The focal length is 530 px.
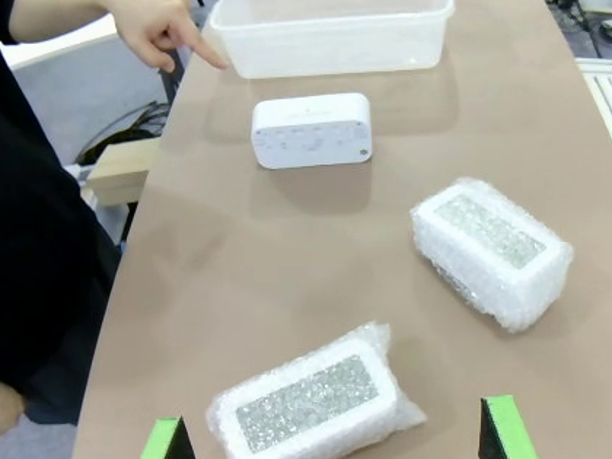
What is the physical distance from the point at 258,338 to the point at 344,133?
0.797 feet

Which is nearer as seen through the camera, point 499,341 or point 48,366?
point 499,341

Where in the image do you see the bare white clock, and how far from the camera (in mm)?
(312, 131), 580 mm

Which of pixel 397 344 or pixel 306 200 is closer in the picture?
pixel 397 344

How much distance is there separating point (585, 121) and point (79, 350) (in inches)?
30.74

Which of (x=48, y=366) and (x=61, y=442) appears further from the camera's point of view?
(x=61, y=442)

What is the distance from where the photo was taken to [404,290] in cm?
50.7

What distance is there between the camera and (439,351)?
0.462 meters

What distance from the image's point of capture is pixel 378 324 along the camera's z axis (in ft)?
1.616

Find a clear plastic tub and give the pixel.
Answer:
[337,15]

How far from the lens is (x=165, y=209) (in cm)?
62.7

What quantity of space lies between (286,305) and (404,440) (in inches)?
6.96

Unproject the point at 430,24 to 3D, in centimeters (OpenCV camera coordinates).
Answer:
(15.6, -26.5, 63.3)

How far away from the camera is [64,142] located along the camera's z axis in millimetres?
2311

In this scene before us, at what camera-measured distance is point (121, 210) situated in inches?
71.82

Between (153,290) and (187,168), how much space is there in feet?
0.594

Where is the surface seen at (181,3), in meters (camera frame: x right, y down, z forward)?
(-0.135, -0.245, 0.528)

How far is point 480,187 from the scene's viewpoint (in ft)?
1.643

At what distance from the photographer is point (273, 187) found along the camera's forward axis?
61.8 centimetres
